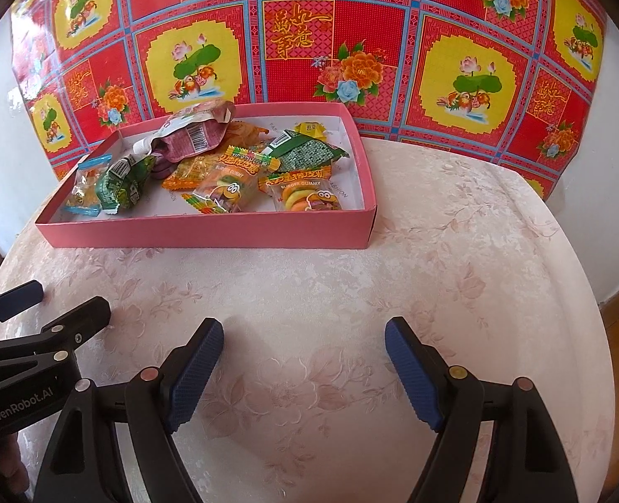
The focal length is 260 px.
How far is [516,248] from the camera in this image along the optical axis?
0.486 ft

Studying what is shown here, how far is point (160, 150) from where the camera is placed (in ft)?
0.557

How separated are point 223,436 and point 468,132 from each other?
13.25 inches

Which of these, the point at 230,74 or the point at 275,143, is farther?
the point at 230,74

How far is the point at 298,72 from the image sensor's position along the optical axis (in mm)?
205

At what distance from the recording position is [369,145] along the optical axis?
0.235m

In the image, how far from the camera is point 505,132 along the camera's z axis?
0.694 ft

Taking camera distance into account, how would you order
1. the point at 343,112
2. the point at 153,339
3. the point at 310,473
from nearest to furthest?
1. the point at 310,473
2. the point at 153,339
3. the point at 343,112

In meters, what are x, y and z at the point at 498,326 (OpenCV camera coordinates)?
(0.110, 0.043, 0.115)

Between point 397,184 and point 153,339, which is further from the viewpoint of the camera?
point 397,184

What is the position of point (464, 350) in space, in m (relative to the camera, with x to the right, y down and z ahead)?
(0.081, 0.052, 0.110)

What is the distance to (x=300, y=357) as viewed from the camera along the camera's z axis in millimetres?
111

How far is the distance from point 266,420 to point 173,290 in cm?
8.7

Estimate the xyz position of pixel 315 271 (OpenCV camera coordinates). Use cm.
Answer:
(0.4, 1.1, 14.1)

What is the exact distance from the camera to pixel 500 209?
17.6 cm

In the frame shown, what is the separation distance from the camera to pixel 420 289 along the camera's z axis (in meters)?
0.134

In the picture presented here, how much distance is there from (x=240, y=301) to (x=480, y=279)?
0.474ft

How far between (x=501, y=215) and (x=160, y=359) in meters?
0.262

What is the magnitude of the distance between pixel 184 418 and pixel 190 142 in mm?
185

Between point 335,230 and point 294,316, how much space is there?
0.050 metres

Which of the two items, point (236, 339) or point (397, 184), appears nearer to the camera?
point (236, 339)

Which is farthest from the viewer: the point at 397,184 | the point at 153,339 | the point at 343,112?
the point at 343,112

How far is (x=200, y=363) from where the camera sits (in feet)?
0.275
